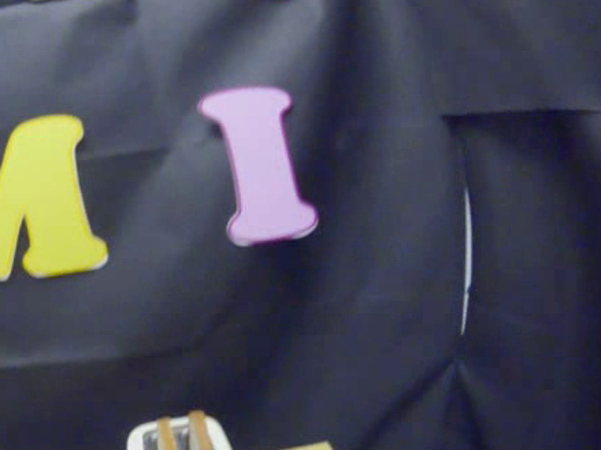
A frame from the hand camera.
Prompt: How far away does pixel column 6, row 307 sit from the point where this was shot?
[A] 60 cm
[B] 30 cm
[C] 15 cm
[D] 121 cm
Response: A

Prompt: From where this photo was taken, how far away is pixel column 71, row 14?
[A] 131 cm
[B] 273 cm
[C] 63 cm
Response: C

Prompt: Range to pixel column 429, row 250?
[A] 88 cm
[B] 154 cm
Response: A

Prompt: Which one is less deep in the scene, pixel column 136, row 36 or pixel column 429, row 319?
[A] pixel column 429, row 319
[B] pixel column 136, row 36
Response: B

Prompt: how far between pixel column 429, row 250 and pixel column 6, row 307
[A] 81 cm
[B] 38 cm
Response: A

